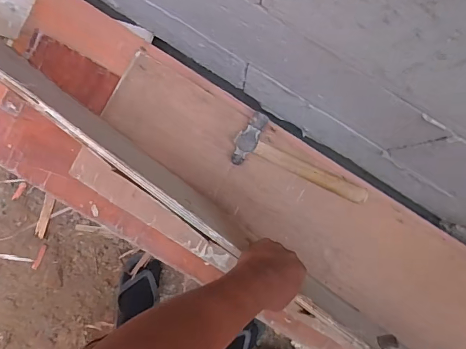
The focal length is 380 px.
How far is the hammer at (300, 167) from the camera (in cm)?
78.1
